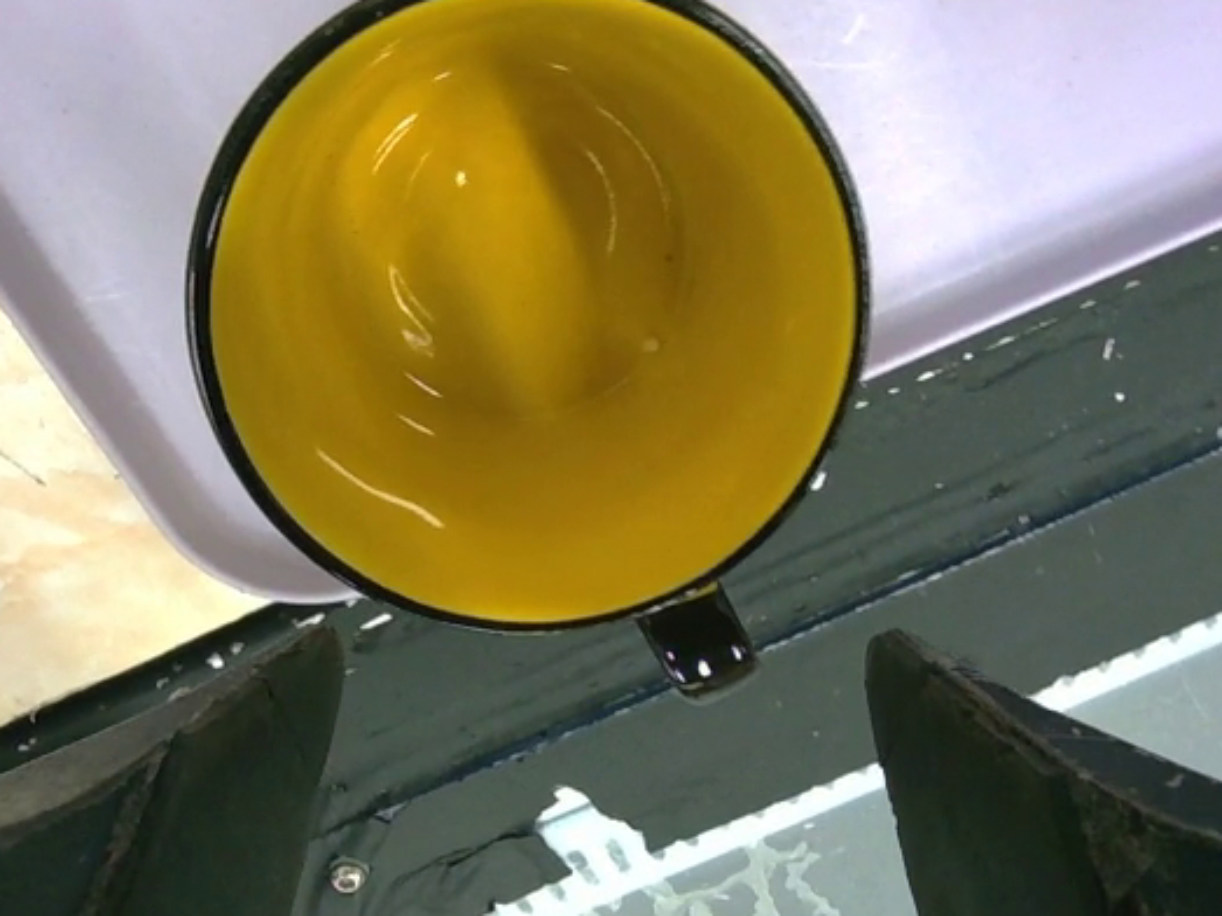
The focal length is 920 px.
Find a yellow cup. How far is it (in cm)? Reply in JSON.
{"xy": [526, 267], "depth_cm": 18.7}
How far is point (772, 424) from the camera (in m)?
0.14
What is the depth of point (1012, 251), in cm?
20.8
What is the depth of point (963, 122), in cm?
19.5
